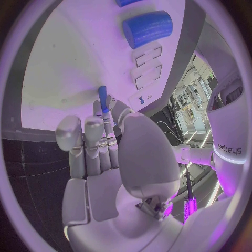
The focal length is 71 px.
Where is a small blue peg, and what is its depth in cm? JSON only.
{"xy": [102, 97], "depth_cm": 12.8}
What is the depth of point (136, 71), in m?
0.128
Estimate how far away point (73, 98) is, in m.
0.122
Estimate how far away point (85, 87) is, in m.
0.119
